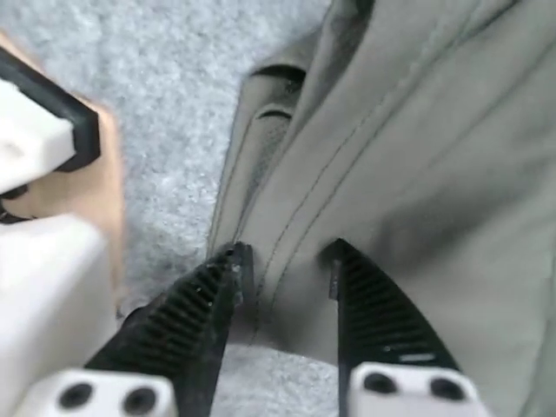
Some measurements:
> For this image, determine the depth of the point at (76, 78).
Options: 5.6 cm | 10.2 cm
10.2 cm
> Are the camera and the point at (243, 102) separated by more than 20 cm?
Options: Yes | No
No
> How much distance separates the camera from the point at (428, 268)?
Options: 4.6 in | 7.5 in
4.6 in
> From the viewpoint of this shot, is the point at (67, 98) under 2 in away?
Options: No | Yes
No
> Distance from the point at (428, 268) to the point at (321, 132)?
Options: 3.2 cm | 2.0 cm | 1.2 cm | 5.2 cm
5.2 cm
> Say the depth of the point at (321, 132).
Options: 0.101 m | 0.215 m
0.101 m
